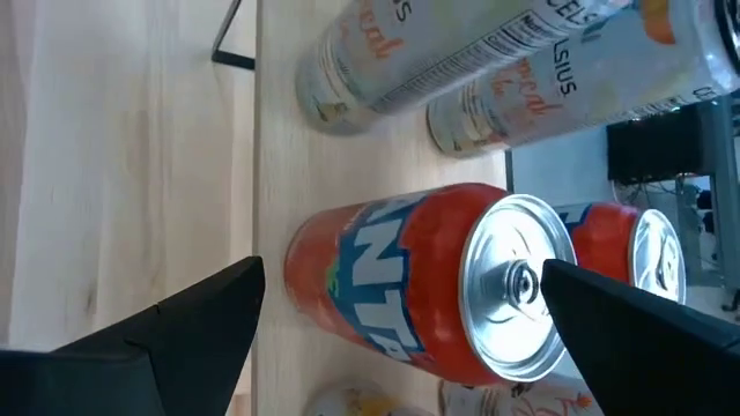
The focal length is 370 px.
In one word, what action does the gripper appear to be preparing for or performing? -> Grasping
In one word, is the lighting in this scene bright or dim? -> Bright
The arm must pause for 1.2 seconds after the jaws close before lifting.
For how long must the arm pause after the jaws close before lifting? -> 1.2 seconds
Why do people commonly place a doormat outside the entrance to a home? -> A doormat allows people to wipe dirt and moisture from their shoes before entering.
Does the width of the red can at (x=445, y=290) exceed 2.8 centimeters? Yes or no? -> Yes.
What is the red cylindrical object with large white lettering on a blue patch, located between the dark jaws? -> A Fanta drink can
